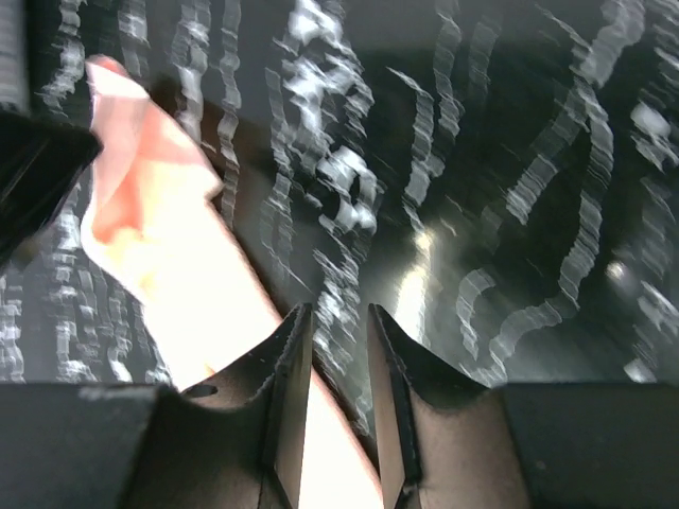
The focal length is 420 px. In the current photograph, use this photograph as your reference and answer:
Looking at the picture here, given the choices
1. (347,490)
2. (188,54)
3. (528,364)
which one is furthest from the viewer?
(188,54)

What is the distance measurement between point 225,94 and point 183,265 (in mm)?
119

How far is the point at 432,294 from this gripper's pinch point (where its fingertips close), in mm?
80

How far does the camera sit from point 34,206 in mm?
185

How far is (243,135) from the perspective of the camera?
10.37 inches

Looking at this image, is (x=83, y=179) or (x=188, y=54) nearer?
(x=188, y=54)

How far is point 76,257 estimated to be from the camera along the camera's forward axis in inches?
15.33

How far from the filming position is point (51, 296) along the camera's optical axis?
16.78 inches

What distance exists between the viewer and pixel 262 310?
0.269 metres

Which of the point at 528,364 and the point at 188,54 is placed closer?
the point at 528,364

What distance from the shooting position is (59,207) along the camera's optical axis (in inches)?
7.90

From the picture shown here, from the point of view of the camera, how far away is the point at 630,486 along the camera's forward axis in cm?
2.9

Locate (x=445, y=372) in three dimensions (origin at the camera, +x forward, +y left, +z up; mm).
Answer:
(85, -21, -23)

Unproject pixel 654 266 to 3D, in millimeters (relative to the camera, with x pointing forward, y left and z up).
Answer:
(164, -124, -3)

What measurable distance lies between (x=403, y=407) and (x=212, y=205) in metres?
0.247

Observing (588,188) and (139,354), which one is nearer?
(588,188)

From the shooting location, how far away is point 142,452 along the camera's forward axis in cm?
3.2

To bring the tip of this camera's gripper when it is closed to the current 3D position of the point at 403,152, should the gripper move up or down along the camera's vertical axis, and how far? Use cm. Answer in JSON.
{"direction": "up", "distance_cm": 7.4}

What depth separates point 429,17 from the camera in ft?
0.641

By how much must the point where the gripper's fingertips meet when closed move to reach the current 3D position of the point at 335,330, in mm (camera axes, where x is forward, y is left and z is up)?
(98, 3, -23)

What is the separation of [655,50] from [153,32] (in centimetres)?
30.1

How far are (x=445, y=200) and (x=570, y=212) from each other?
55 mm

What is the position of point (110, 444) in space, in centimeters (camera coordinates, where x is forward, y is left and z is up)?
(3.1, 1.8, -1.4)

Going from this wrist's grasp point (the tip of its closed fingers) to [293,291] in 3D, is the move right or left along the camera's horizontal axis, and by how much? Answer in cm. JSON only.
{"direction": "left", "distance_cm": 3.0}

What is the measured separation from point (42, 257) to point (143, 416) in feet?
1.610

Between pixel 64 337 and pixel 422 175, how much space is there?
0.411m

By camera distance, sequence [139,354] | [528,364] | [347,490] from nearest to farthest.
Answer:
[528,364], [347,490], [139,354]
